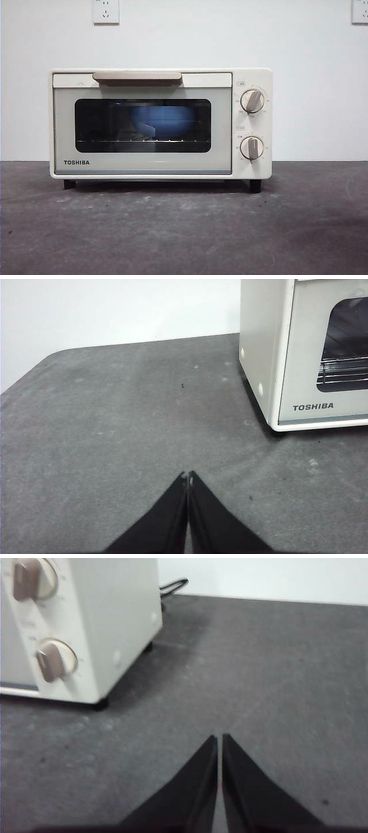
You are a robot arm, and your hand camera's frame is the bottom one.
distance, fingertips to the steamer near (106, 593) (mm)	235
